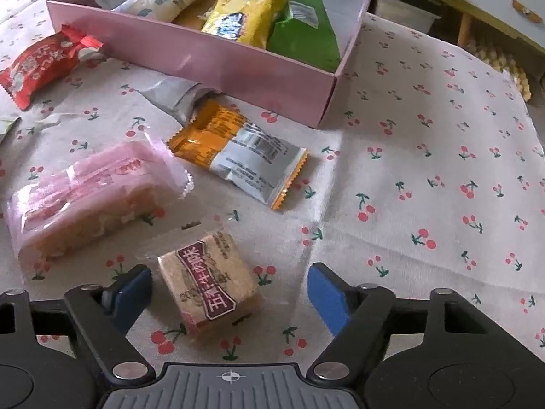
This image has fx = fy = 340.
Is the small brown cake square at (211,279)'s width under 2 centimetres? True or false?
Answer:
false
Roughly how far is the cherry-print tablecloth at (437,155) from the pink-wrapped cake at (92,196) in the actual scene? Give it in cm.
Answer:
22.2 centimetres
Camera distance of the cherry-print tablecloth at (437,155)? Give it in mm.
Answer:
213 millimetres
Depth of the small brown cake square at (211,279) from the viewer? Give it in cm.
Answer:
13.9 centimetres
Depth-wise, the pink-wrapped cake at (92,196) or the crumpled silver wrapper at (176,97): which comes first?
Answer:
the pink-wrapped cake
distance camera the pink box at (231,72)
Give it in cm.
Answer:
21.7 centimetres
